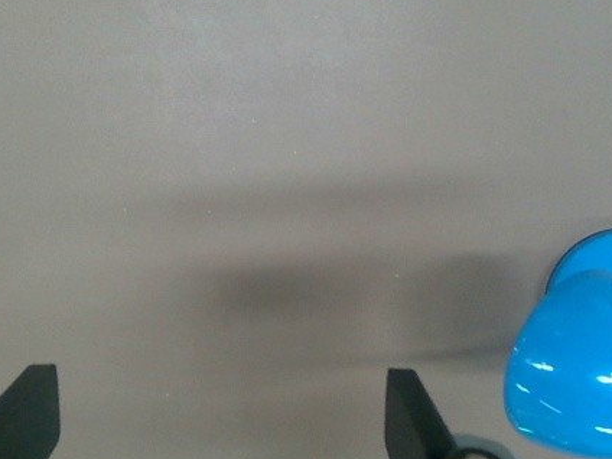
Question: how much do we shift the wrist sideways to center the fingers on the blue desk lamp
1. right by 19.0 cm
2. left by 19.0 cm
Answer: 1

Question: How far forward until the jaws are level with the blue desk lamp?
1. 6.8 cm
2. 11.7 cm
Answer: 2

